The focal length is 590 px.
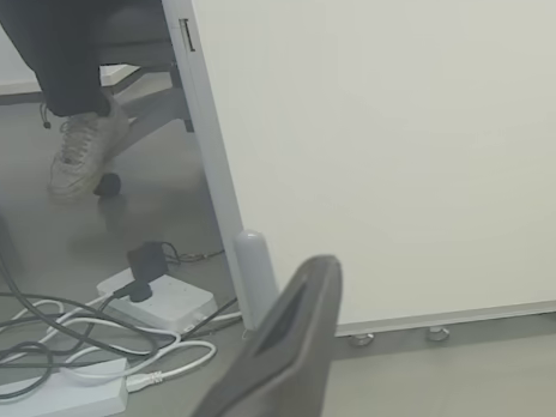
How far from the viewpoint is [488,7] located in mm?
631

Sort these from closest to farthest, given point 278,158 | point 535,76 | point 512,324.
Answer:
point 535,76 < point 278,158 < point 512,324

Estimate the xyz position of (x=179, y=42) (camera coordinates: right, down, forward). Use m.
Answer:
(-0.101, -0.180, 0.703)

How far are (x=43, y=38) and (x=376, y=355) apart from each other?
1036 mm

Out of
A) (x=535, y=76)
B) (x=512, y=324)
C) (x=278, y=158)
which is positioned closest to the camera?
(x=535, y=76)

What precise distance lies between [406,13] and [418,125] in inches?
5.14

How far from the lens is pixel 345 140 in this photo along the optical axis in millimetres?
727

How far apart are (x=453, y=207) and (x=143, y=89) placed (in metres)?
1.459

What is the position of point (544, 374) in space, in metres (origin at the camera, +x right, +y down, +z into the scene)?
(0.370, 0.240, 0.767)

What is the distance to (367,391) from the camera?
833 millimetres

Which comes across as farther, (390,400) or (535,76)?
(390,400)

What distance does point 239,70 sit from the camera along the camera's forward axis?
2.328 feet

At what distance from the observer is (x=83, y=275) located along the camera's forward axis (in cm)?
134.9

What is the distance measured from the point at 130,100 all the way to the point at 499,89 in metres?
1.424

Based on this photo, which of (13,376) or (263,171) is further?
(13,376)

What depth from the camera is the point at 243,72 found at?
0.710 m

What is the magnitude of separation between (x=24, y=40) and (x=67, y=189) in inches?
13.51

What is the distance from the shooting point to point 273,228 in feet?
2.615

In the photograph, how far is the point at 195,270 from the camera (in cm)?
129.0

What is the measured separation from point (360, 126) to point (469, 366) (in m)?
0.391

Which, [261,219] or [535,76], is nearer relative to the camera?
[535,76]

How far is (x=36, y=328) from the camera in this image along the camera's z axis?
1.169 m

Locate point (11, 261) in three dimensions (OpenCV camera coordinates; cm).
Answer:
(-55.6, 11.8, 149.1)
